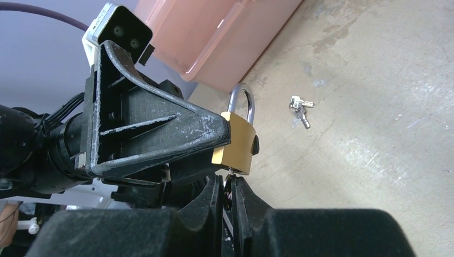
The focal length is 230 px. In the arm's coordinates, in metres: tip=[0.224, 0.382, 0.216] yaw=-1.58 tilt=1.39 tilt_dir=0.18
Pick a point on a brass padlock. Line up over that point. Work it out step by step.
Brass padlock: pixel (232, 155)
Spot straight below the gripper: (228, 172)
Gap right in the picture ≈ 0.017 m
Gap up in the picture ≈ 0.003 m
Picture right, in the arm's axes = (cos(yaw), sin(yaw)) = (cos(-1.58), sin(-1.58)) = (-0.009, -1.000)
Picture up, in the arm's axes = (-sin(yaw), cos(yaw)) = (1.000, -0.009)
Move = gap right × picture right + gap up × picture up = 0.017 × (-0.009, -1.000) + 0.003 × (1.000, -0.009) = (0.003, -0.017) m
Target = tip + move = (0.224, 0.382) + (0.003, -0.017) = (0.227, 0.365) m
Length of the move = √(0.003² + (-0.017)²) = 0.017 m
Lined up before the move (within 0.02 m)? 0.017 < 0.02, so yes
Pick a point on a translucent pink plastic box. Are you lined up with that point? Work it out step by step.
Translucent pink plastic box: pixel (213, 34)
Spot straight below the gripper: (228, 172)
Gap right in the picture ≈ -0.111 m
Gap up in the picture ≈ 0.287 m
Picture right, in the arm's axes = (cos(yaw), sin(yaw)) = (cos(-1.58), sin(-1.58)) = (-0.009, -1.000)
Picture up, in the arm's axes = (-sin(yaw), cos(yaw)) = (1.000, -0.009)
Move = gap right × picture right + gap up × picture up = -0.111 × (-0.009, -1.000) + 0.287 × (1.000, -0.009) = (0.288, 0.108) m
Target = tip + move = (0.224, 0.382) + (0.288, 0.108) = (0.512, 0.490) m
Length of the move = √(0.288² + 0.108²) = 0.308 m
Lined up (within 0.02 m)? 0.308 ≥ 0.02, so no
